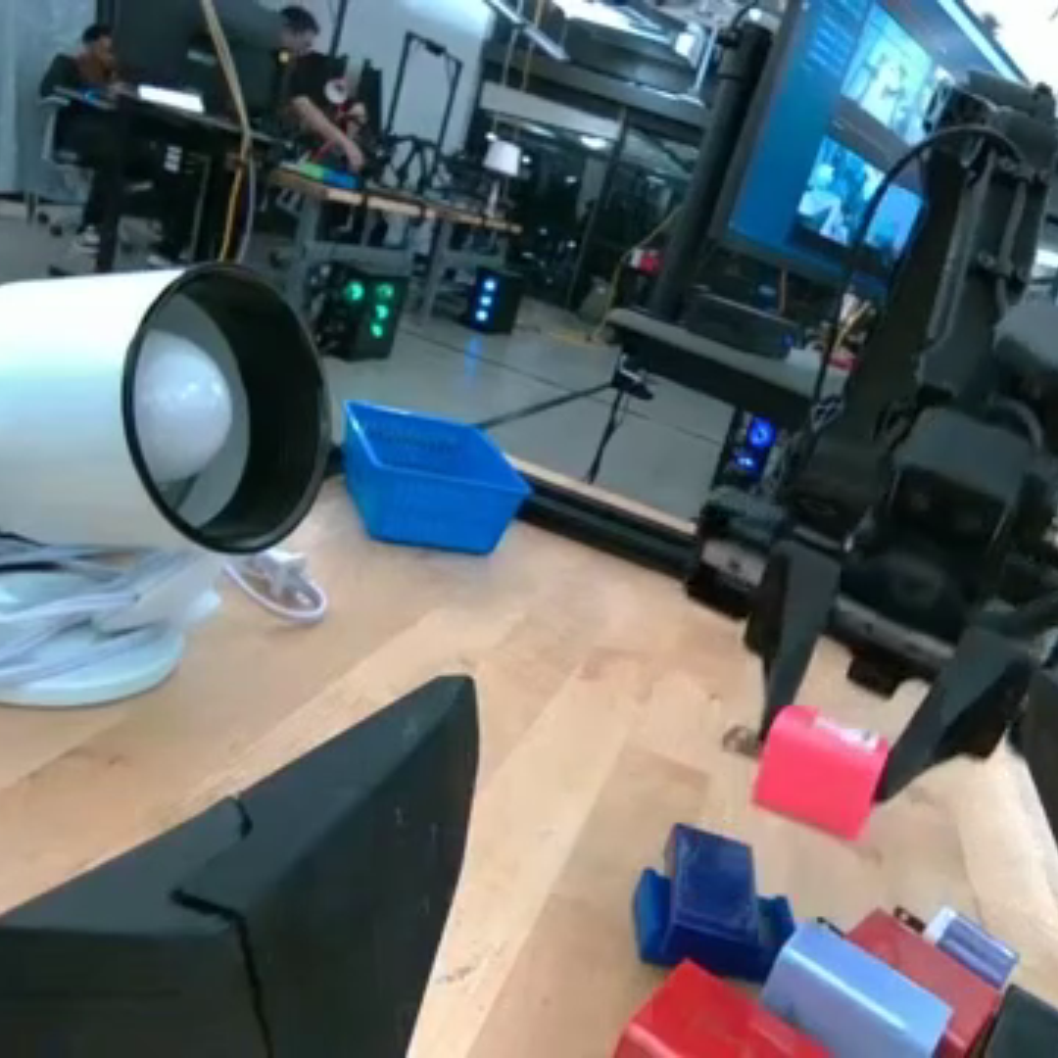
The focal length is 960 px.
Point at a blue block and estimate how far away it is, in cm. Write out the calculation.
Position in the image: (706, 924)
Edges: (635, 889), (792, 916)
Size in pixels = √((792 − 635)² + (916 − 889)²) = 159 px
Real size ≈ 6.1 cm
Depth = focal length × real size ÷ size in pixels = 960 × 6.1 ÷ 159 = 36.8 cm
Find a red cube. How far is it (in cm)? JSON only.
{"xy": [700, 1018], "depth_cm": 29.4}
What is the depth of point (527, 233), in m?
4.690
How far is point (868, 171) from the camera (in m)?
1.272
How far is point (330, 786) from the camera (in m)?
0.077
